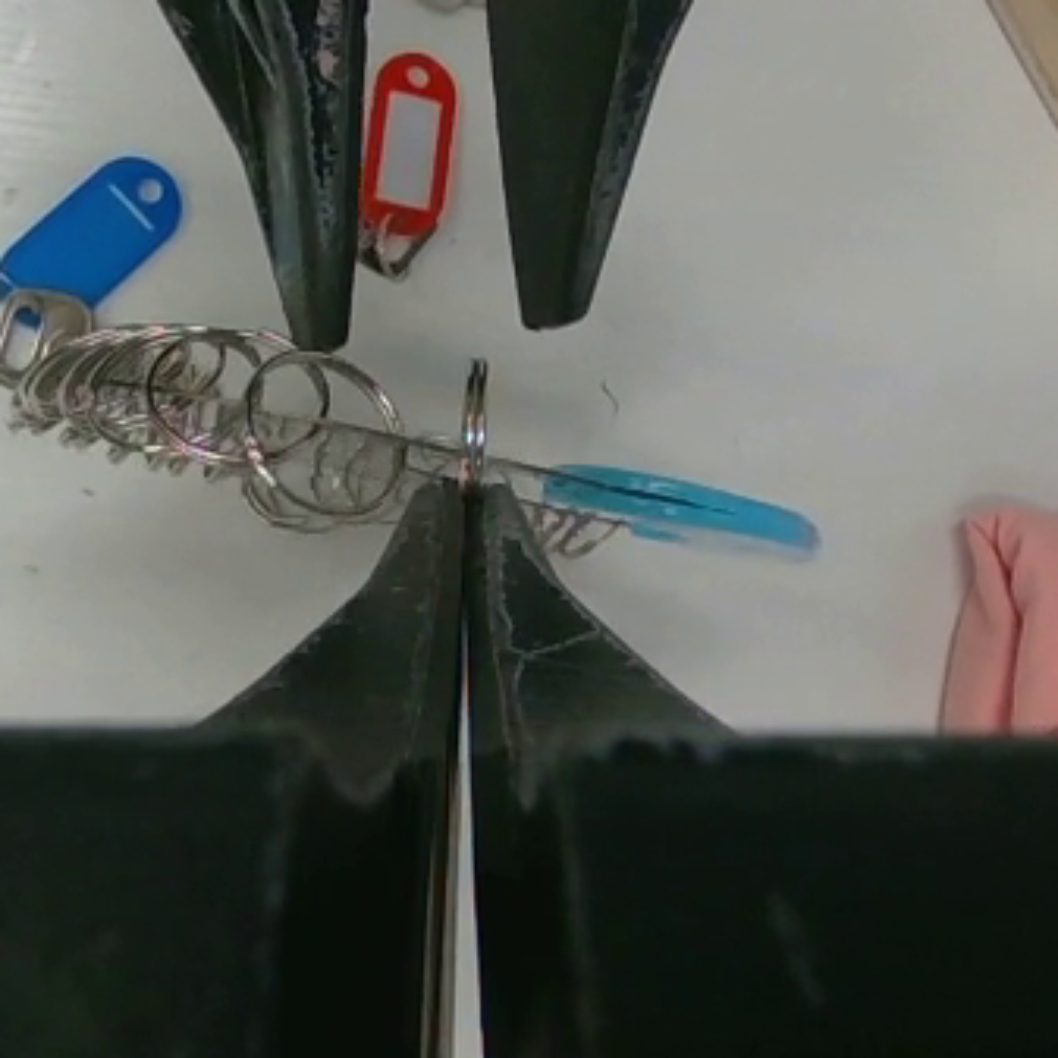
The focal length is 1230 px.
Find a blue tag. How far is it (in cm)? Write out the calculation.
Location: (124, 208)
Endpoints: (38, 290), (168, 172)
Apparent size = sqrt((168 - 38)^2 + (290 - 172)^2) = 176 px
True size ≈ 4.1 cm
Depth = focal length * true size / apparent size = 1230 * 4.1 / 176 = 28.7 cm
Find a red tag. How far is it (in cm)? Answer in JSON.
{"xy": [409, 145], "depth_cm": 31.1}
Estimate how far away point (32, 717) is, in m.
0.27
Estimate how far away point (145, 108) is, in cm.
28.9
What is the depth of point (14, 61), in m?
0.28
